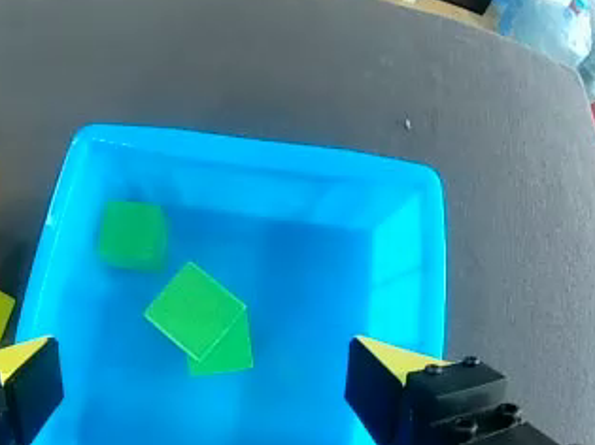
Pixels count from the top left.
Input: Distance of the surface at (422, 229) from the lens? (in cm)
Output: 17 centimeters
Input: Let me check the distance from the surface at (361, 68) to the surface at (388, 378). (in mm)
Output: 241 millimeters
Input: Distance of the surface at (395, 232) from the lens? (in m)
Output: 0.20 meters
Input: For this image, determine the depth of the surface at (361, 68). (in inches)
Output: 11 inches
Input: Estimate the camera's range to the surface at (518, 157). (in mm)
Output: 272 millimeters
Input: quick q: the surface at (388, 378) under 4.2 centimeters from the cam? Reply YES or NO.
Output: NO
